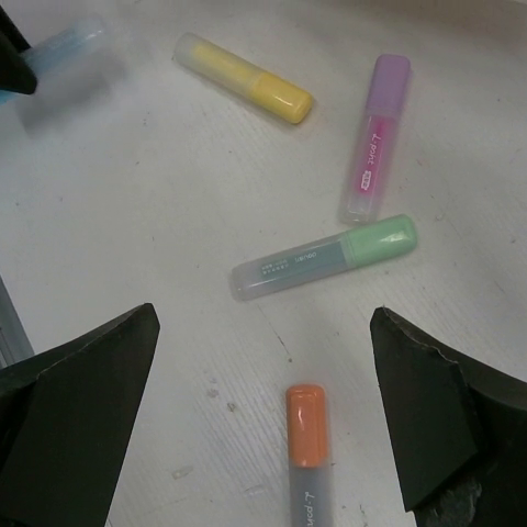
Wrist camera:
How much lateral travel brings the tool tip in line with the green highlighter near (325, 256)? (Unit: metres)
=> right by 0.033m
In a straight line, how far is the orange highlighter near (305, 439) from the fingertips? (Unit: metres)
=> roughly 0.129m
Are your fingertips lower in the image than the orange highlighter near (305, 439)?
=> no
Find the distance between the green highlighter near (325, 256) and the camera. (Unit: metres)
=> roughly 0.269m
